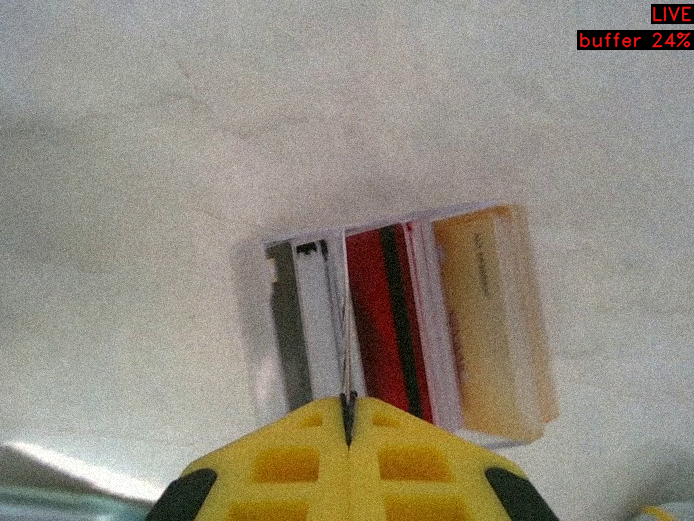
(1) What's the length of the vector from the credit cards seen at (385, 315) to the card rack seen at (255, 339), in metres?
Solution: 0.082 meters
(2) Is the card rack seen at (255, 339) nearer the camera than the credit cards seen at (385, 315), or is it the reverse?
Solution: the credit cards
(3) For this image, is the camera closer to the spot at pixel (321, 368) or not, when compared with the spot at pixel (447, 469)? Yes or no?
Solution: no
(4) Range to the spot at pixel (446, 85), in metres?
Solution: 0.241 meters
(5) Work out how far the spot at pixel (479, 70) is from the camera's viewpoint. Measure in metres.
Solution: 0.243 meters
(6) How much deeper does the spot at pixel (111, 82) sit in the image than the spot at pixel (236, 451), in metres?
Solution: 0.150 meters
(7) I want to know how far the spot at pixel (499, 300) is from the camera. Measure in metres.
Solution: 0.159 meters
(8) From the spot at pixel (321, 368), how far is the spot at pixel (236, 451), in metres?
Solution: 0.103 meters
